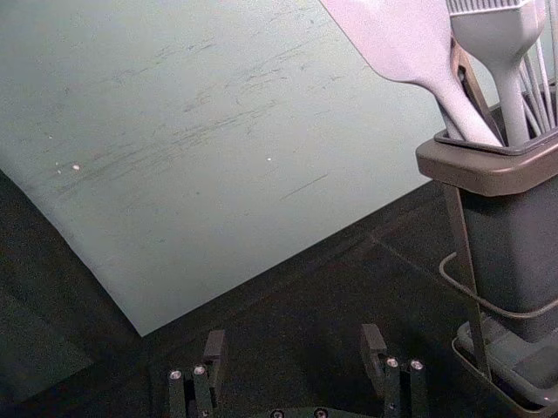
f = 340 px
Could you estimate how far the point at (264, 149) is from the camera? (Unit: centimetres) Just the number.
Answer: 69.4
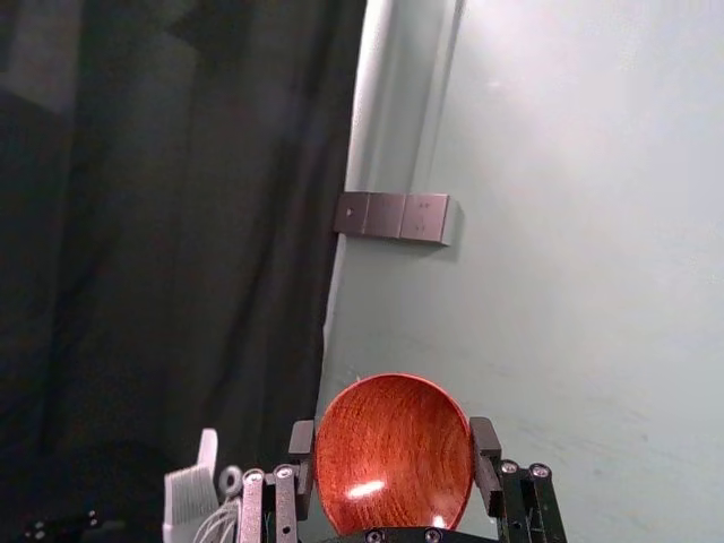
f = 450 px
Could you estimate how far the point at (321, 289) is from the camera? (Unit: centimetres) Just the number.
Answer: 95.3
